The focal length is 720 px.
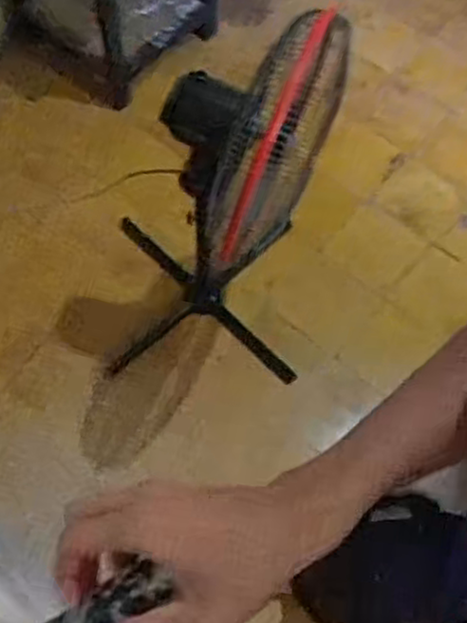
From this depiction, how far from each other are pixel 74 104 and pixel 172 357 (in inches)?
33.49

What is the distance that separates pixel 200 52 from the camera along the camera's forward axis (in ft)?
7.517

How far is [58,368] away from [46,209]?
459 millimetres

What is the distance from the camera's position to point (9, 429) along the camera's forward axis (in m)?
1.614

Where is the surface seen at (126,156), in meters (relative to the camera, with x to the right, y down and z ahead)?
(-0.319, -0.463, 2.118)

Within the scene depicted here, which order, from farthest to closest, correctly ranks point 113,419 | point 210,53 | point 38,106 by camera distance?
1. point 210,53
2. point 38,106
3. point 113,419

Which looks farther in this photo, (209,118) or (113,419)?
(113,419)

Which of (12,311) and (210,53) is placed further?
(210,53)

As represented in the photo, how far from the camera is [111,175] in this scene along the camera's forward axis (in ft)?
7.117

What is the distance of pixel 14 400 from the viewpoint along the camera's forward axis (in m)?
1.646

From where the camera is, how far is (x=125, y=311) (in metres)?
1.779

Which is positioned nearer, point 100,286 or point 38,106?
point 100,286

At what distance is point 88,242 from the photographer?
1788mm

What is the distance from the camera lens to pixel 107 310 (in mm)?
1762

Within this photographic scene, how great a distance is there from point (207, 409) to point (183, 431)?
7.7 centimetres

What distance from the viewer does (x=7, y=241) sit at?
177.2 centimetres

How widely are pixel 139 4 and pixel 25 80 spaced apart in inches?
15.39

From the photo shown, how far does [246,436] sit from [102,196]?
2.257ft

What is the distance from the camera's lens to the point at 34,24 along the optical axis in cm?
195.1

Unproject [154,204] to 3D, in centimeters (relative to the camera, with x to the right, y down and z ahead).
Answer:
(-20.3, -27.2, 182.2)

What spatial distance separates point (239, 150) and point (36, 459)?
2.759ft

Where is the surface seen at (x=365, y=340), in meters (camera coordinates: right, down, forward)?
(0.318, 0.070, 1.793)

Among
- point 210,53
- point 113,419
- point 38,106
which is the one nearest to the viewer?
point 113,419
